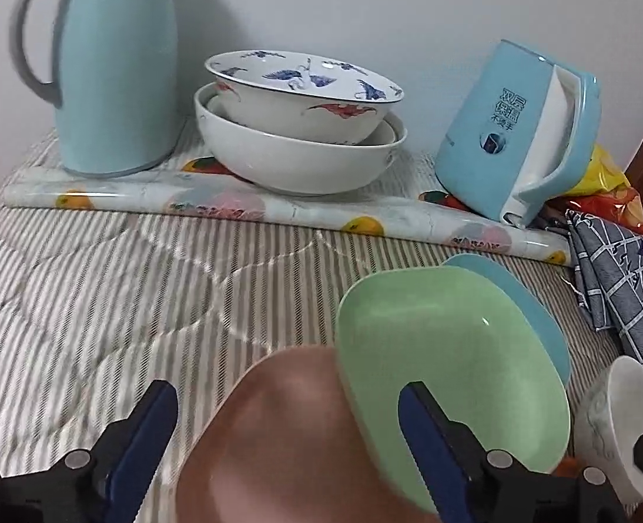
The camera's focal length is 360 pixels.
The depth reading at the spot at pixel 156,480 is fifteen centimetres.
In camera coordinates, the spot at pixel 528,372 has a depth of twenty centimetres.
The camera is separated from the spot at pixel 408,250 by thirty-two centimetres.
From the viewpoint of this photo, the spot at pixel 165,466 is sixteen centimetres away.
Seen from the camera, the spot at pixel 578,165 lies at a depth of twenty-six centimetres.
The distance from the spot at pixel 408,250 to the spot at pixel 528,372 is fifteen centimetres.
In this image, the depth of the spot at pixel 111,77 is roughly twenty-three centimetres.
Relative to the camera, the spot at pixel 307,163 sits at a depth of twenty-six centimetres.
